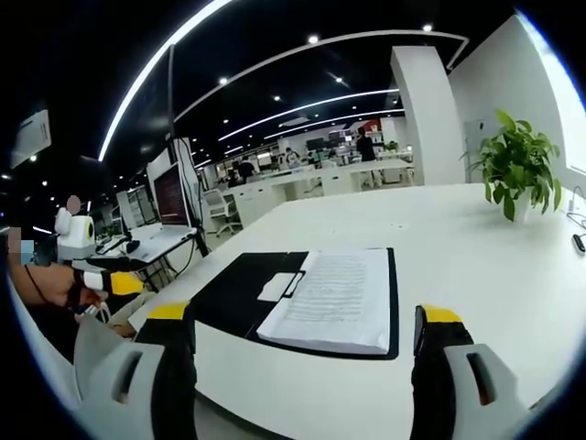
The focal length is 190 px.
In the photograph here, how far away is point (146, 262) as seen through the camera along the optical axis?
0.441 m

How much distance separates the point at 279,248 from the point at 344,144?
495.3cm

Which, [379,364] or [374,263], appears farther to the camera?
[374,263]

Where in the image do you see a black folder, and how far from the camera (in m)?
(238, 298), 0.415 m

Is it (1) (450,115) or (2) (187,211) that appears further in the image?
(1) (450,115)

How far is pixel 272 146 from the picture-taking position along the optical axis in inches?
223.67

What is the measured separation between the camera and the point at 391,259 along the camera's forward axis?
1.370ft

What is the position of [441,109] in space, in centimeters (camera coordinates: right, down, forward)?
(194.3, -159.2, 178.4)

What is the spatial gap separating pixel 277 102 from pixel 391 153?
3184mm

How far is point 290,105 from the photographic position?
447.4 centimetres

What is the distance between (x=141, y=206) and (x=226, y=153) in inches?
126.58

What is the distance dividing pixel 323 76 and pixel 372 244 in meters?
4.324

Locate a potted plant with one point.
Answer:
[521, 164]

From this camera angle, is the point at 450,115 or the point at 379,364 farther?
the point at 450,115

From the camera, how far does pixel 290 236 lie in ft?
2.355

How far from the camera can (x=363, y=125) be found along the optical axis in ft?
18.000

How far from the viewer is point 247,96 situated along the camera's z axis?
356.1 centimetres

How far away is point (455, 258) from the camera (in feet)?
1.108

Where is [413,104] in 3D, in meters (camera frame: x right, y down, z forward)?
(1.528, -1.631, 1.936)
